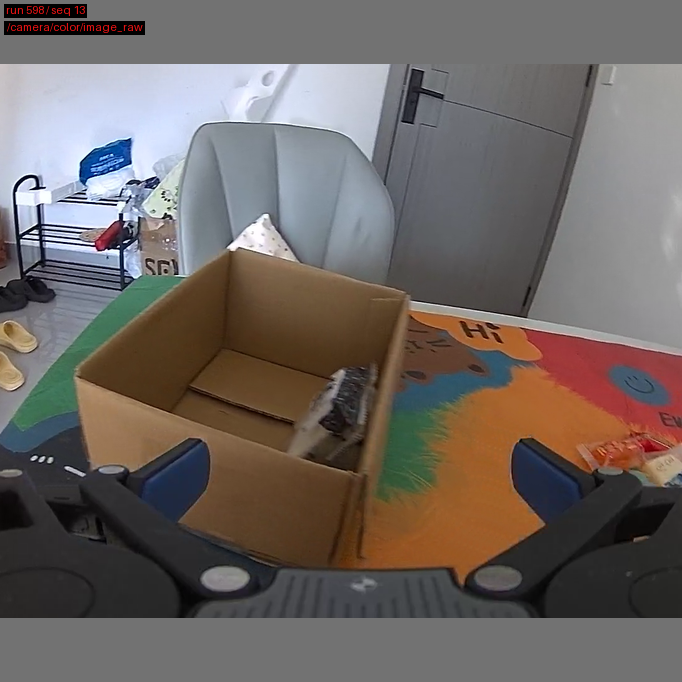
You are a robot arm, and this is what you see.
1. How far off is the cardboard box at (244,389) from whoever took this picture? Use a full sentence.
The cardboard box at (244,389) appears at a camera distance of 37.1 cm.
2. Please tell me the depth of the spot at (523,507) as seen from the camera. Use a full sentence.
The camera is separated from the spot at (523,507) by 31.1 cm.
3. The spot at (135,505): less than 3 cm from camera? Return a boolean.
false
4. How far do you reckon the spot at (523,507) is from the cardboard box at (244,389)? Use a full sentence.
The estimated distance from the cardboard box at (244,389) to the spot at (523,507) is 23.7 cm.
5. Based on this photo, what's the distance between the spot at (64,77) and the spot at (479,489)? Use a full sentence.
The actual distance between the spot at (64,77) and the spot at (479,489) is close to 230.3 cm.
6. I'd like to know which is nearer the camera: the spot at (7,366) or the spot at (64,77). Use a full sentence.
When the spot at (7,366) and the spot at (64,77) are compared by distance to the camera, the closer is the spot at (7,366).
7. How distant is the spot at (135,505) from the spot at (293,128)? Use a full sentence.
The distance separating the spot at (293,128) and the spot at (135,505) is roughly 99.0 cm.
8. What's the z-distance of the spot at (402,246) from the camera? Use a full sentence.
Seen from the camera, the spot at (402,246) lies at a depth of 200.3 cm.
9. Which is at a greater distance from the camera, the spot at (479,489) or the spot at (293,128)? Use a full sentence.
Between the spot at (479,489) and the spot at (293,128), the greater distance from the camera belongs to the spot at (293,128).
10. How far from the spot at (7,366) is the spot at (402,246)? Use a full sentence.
The estimated distance from the spot at (7,366) to the spot at (402,246) is 168.1 cm.
